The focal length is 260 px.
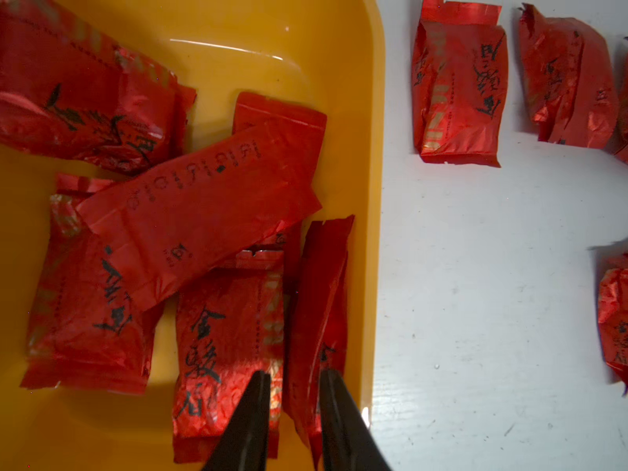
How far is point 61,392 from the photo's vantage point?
13.2cm

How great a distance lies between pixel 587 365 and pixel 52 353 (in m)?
0.33

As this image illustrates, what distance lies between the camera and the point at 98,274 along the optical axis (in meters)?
0.11

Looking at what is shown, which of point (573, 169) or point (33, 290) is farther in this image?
point (573, 169)

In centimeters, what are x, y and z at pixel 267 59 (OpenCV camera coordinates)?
(-3.0, -10.4, 16.4)

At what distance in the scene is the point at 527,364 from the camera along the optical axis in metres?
0.20

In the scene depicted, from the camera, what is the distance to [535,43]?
0.624 ft

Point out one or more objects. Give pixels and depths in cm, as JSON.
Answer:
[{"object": "box wall", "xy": [369, 203], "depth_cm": 10.4}]

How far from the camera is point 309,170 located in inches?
5.97

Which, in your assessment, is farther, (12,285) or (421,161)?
(421,161)

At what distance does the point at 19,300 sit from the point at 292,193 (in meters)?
0.13

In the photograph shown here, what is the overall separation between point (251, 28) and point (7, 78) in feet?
0.38

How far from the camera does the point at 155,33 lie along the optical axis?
145 mm

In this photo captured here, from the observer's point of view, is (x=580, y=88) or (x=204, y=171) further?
(x=580, y=88)

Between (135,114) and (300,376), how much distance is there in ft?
0.46

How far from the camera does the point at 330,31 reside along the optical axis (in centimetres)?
13.5

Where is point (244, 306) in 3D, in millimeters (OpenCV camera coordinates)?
(-35, 33, 131)

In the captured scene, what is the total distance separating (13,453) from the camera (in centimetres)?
11.1
